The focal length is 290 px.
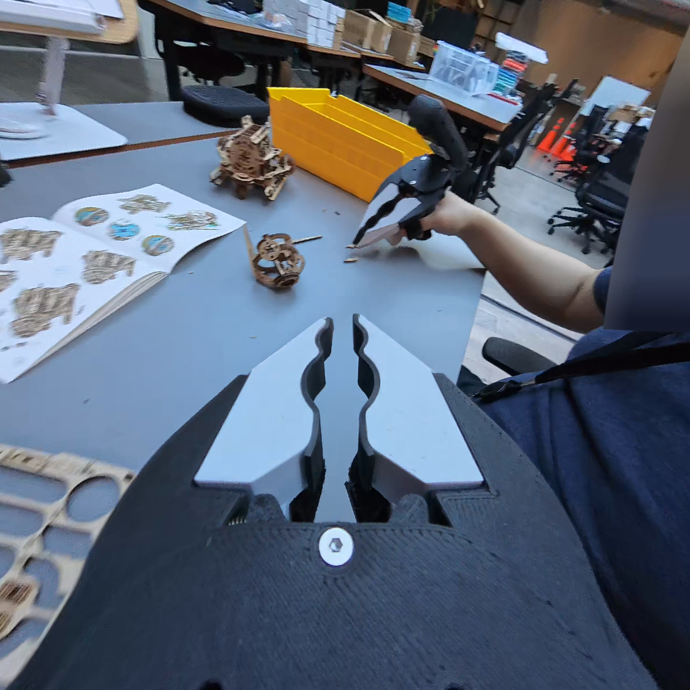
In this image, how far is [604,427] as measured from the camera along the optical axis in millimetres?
230

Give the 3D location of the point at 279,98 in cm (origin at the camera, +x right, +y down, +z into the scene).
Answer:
(-12.5, -46.6, 54.8)

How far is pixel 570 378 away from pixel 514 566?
1.036 feet

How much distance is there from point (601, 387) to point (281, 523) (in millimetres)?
316

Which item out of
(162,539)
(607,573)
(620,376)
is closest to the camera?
(162,539)

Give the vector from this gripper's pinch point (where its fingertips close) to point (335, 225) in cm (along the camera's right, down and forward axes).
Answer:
(-1.5, -18.1, 31.8)

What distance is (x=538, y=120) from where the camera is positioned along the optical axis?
2350mm

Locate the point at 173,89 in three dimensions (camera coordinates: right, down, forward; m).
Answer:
(-1.189, -1.766, 2.002)

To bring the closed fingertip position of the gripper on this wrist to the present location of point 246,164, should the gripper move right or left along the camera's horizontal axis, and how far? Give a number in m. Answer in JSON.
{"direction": "left", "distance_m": 0.144}

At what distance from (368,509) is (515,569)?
0.182 m

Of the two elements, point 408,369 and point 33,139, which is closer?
point 408,369

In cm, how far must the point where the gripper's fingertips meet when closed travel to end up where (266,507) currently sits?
10.6

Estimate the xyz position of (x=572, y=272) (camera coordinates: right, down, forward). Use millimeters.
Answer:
(341, -108, 433)

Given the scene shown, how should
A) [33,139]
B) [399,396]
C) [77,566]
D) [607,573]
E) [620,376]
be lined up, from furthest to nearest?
1. [33,139]
2. [620,376]
3. [607,573]
4. [77,566]
5. [399,396]

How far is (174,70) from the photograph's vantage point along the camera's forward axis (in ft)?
6.382

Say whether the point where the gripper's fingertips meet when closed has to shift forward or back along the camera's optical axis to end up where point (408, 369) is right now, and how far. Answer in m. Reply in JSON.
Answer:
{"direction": "back", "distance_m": 0.055}

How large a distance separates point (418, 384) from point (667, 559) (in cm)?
20.6

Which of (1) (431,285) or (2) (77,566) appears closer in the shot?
(2) (77,566)

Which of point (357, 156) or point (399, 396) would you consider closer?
point (399, 396)

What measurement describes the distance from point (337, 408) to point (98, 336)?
0.210 metres

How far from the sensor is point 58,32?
0.339 meters

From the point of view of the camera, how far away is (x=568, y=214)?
3873 mm

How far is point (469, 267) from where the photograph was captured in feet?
1.642

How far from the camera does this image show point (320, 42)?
2.644 metres

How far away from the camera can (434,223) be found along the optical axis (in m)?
0.423

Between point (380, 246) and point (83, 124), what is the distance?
0.507 metres

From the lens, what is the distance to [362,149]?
501mm
